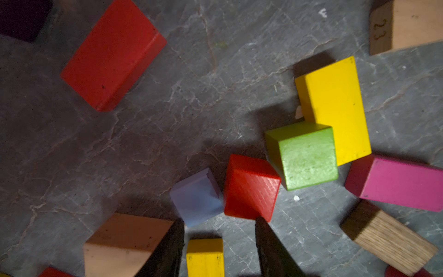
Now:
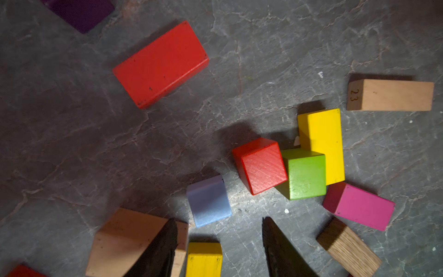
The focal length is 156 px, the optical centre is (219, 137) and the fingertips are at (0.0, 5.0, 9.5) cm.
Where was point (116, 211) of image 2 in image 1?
[110, 217]
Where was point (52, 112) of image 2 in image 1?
[31, 131]
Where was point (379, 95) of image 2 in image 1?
[422, 19]
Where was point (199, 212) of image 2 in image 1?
[187, 211]
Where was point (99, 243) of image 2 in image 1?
[88, 253]
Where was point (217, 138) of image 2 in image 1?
[196, 127]
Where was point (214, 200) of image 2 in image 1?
[201, 197]
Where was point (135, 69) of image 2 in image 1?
[82, 68]
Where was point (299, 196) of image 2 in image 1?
[300, 184]
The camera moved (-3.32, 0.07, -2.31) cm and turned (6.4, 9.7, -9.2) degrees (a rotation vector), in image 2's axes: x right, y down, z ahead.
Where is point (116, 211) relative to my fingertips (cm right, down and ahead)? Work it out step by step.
Match in image 1: (110, 217)
Lens distortion: small
With the camera's turn undone = (110, 217) rotated by (-6.4, -9.7, 9.2) degrees = (38, 230)
Shift in x = 38 - 116 = -78 px
Pixels from centre = 38 - 219 = -181 px
Depth = (focal length * move right - pixels from centre * move ahead) / shift = (156 * (-3.32) - (-181) * (-2.31)) / (-78) = (-517.92 - 418.11) / (-78) = -936.03 / (-78) = 12.0 cm
Right of the camera ~ -8.0 cm
Down from the camera ~ 5.4 cm
Offset = (right, down, depth) - fingertips = (-8.0, 5.4, 12.0) - (0.0, 5.0, 9.5) = (-8.0, 0.4, 2.5) cm
Between the fingers? no
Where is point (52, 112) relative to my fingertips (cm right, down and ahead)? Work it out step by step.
Match in image 1: (31, 131)
Lens distortion: small
With the camera's turn undone = (31, 131) rotated by (-6.4, -9.7, 9.2) degrees = (-45, 109)
Shift in x = -45 - 52 = -97 px
Pixels from centre = -45 - 219 = -264 px
Depth = (focal length * move right - pixels from centre * move ahead) / shift = (156 * (-3.32) - (-264) * (-2.31)) / (-97) = (-517.92 - 609.84) / (-97) = -1127.76 / (-97) = 11.6 cm
Right of the camera ~ -12.5 cm
Down from the camera ~ -1.7 cm
Offset = (right, down, depth) - fingertips = (-12.5, -1.7, 11.6) - (0.0, 5.0, 9.5) = (-12.5, -6.7, 2.1) cm
Between the fingers? no
